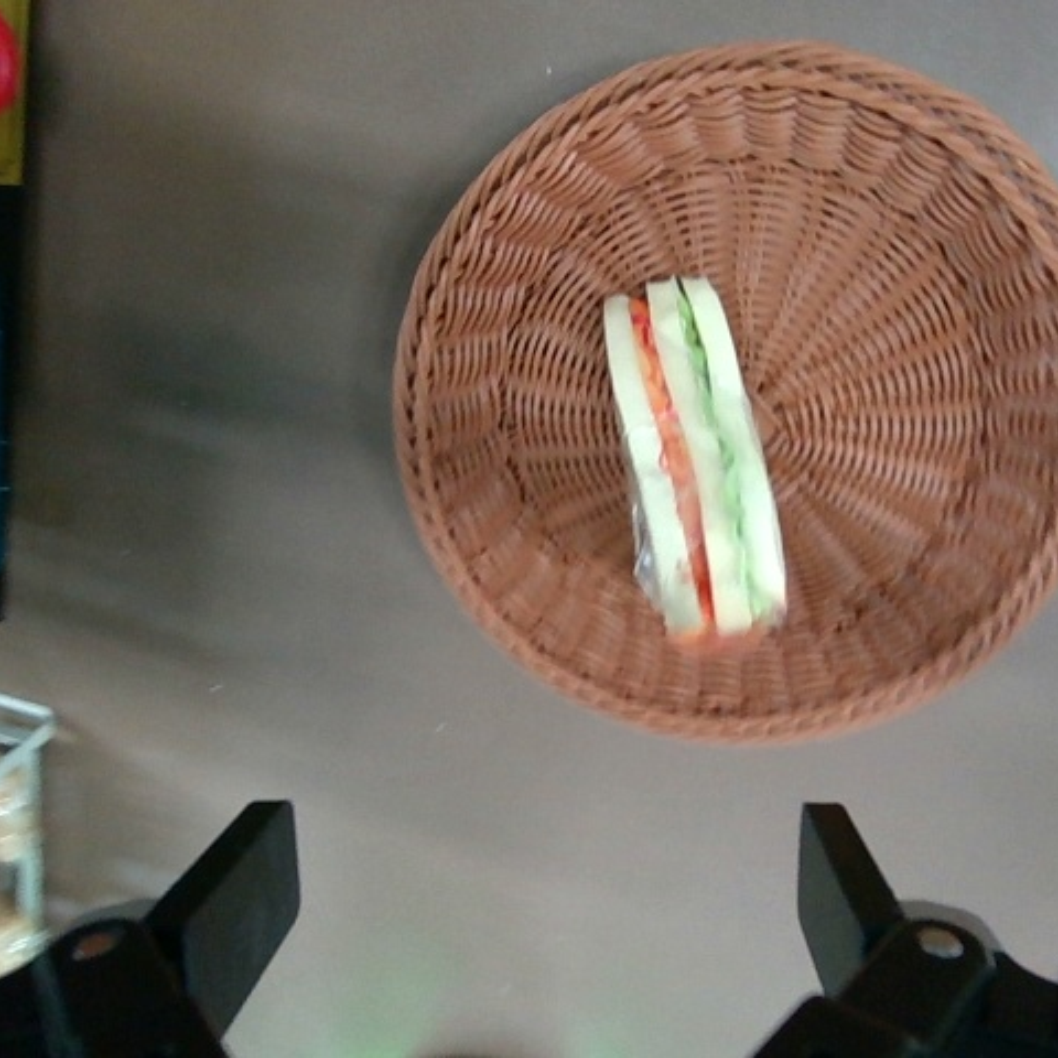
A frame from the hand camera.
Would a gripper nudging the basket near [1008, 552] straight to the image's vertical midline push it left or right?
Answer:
left
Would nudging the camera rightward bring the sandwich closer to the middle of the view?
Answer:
yes
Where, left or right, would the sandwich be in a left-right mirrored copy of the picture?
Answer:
left
